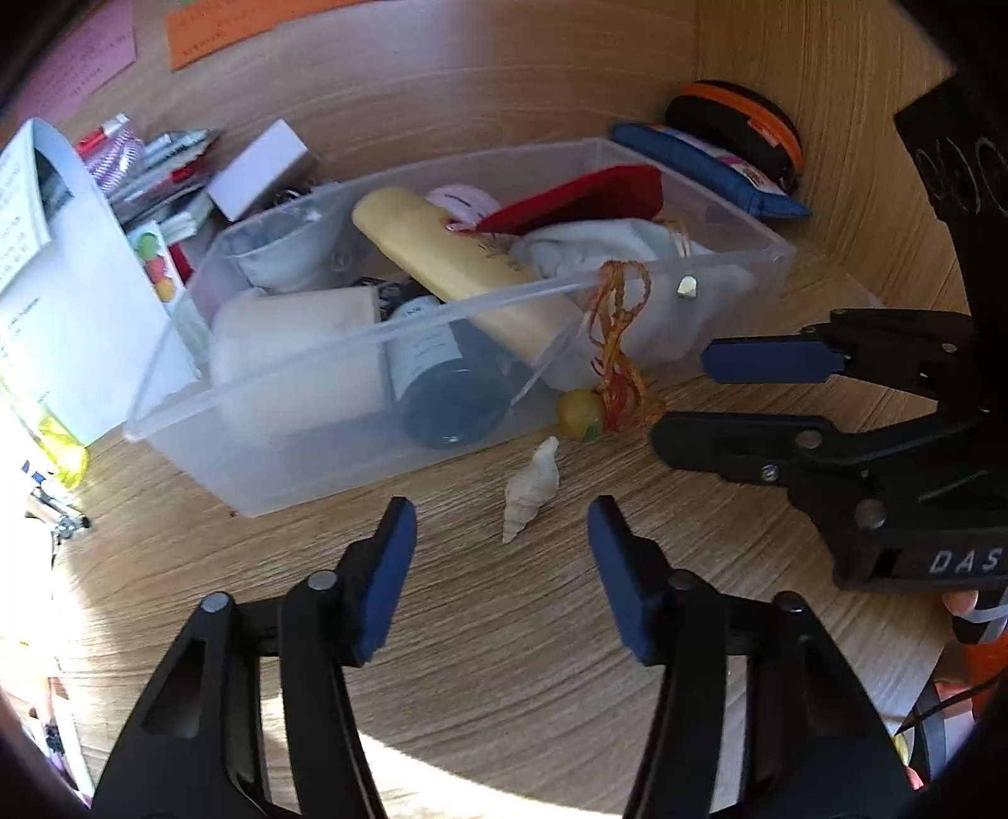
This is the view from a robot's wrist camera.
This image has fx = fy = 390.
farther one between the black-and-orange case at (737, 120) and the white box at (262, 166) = black-and-orange case
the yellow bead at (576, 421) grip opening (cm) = 2
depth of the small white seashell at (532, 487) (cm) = 13
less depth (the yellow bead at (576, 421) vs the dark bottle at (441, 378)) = dark bottle
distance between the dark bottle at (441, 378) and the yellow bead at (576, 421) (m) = 0.05
